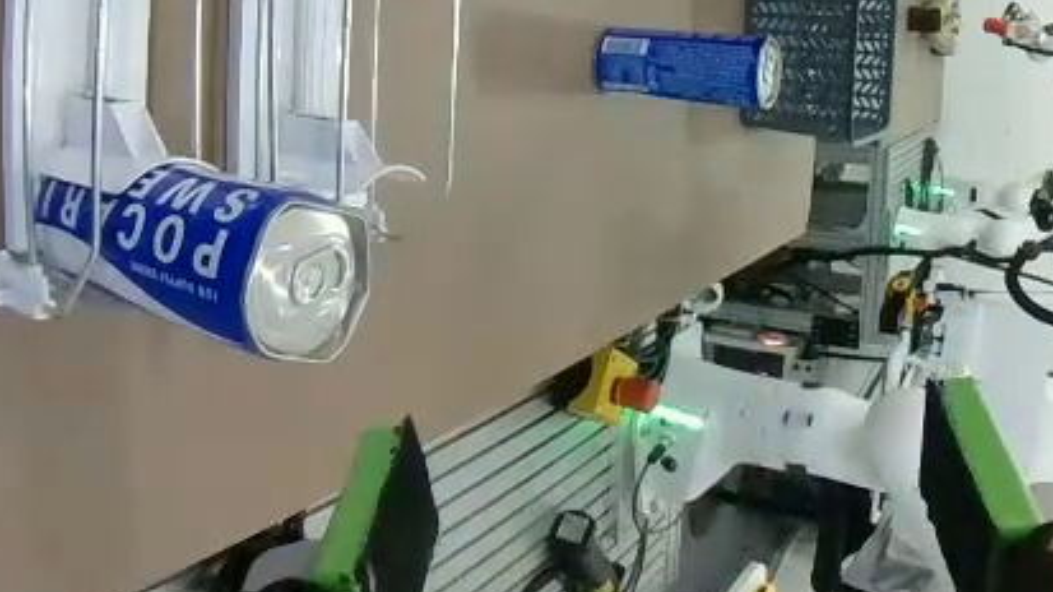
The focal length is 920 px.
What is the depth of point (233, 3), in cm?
37.7
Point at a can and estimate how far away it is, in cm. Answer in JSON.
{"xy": [727, 70], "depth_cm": 65.2}
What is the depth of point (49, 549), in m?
0.304
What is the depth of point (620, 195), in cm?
75.5
